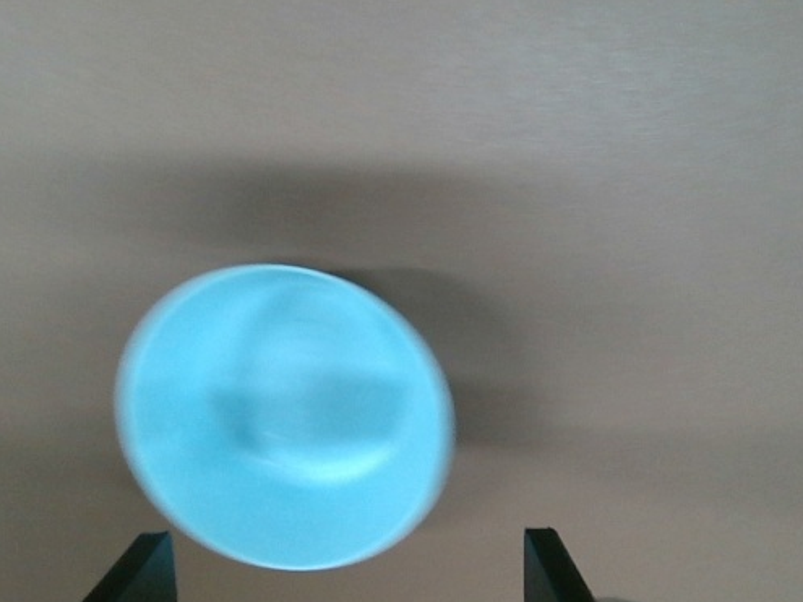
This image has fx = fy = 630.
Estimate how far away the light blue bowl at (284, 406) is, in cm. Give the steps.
Actual size ≈ 12.1 cm
Edge pixels: (283, 266), (283, 568)
Size in the image = 568 − 266 = 302 px
Depth = focal length × actual size / size in the image = 630 × 12.1 / 302 = 25.2 cm
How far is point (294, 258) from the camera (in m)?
0.260
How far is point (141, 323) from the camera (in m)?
0.274
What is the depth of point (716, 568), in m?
0.277
